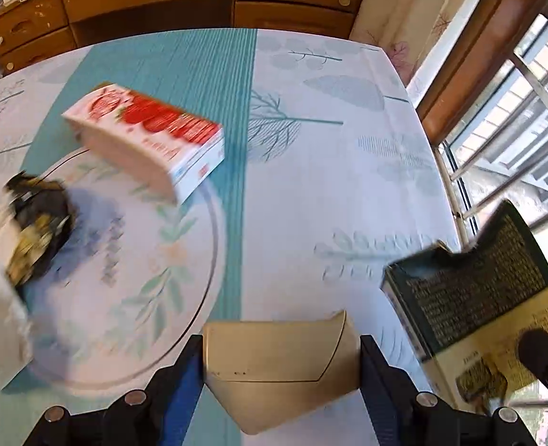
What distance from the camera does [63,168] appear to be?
208 mm

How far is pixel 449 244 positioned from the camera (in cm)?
21.3

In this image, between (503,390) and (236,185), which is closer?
(503,390)

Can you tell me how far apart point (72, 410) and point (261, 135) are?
0.251m

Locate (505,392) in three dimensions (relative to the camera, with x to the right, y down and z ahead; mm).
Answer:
(107, 72, 85)

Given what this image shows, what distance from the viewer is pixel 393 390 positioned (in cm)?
7.3

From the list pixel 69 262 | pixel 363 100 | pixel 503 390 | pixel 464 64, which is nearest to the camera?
pixel 503 390

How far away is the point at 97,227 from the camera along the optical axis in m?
0.187

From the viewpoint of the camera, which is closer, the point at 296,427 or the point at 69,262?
the point at 296,427

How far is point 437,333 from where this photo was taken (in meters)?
0.107

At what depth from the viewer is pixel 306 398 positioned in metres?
0.094

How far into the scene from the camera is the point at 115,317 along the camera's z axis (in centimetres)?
16.2

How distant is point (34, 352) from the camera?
0.141 metres

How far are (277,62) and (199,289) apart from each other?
25.2cm

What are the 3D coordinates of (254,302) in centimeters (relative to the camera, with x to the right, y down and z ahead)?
(-1.2, 4.9, 17.7)

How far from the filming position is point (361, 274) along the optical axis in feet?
0.634

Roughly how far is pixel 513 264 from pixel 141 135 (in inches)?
8.83

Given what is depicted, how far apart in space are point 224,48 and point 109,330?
0.307 meters

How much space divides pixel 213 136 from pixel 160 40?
0.772 ft

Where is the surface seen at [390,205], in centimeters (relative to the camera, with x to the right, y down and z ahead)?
(9.3, -1.6, 22.2)

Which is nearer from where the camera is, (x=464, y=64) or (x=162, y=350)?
(x=162, y=350)

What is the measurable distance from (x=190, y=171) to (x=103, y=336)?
0.121 meters

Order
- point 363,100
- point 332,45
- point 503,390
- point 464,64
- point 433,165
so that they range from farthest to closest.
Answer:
point 464,64, point 332,45, point 363,100, point 433,165, point 503,390
